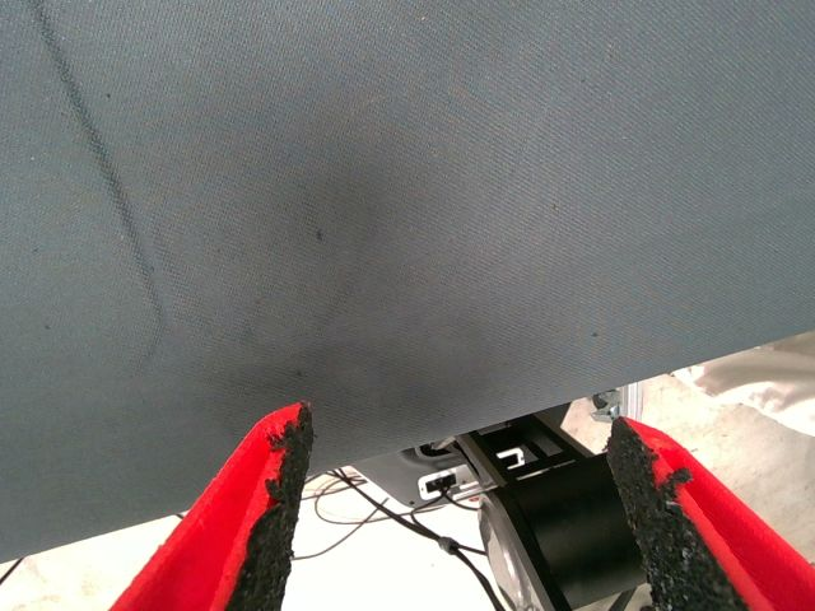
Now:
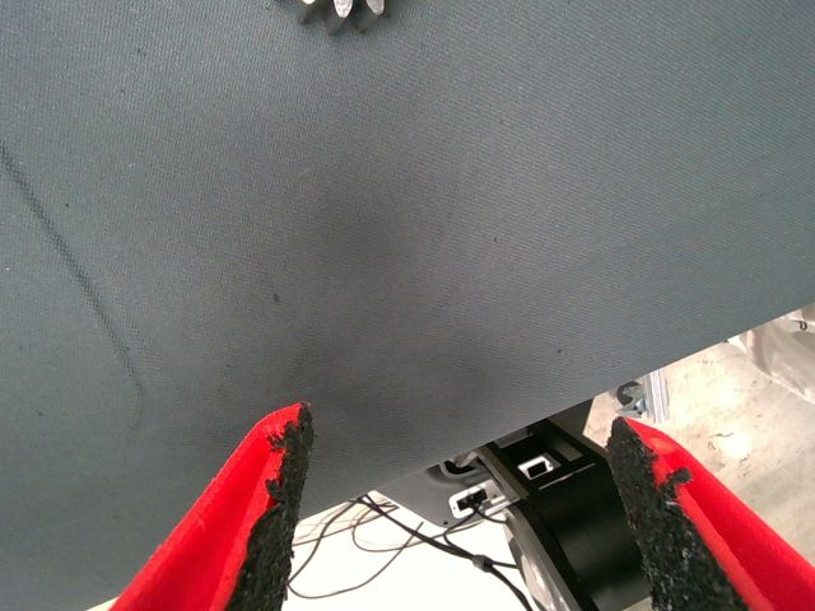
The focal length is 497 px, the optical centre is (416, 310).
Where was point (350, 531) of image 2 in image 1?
[313, 500]
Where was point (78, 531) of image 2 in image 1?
[71, 460]
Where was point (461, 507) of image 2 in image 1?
[429, 489]
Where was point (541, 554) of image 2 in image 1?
[516, 542]
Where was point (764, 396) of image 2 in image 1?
[733, 417]
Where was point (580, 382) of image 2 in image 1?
[609, 370]
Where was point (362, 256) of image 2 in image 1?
[416, 203]
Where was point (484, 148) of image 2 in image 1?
[561, 106]
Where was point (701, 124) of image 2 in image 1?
[780, 116]
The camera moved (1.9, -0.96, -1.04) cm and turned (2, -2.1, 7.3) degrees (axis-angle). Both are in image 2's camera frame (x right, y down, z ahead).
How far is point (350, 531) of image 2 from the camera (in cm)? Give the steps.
In image 1: (313, 500)
Lens distortion: small
Corrected for the turn = (313, 500) rotated by (-2, 2.1, -7.3) degrees = (357, 529)
Disparity in x = 357 - 350 = 7 px, too small to triangulate
Estimated depth: about 124.0 cm
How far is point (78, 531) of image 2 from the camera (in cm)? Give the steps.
In image 1: (71, 460)
Lens distortion: small
Corrected for the turn = (71, 460) rotated by (-2, 2.1, -7.3) degrees = (116, 517)
Disparity in x = 116 - 78 = 38 px
Pixels from centre = 116 - 416 = -300 px
Depth = (focal length * move right - pixels from centre * move ahead) / disparity = (497 * 1.9 - (-300) * (-1.04)) / 38 = (944.3 - 312) / 38 = 632.3 / 38 = 16.6 cm
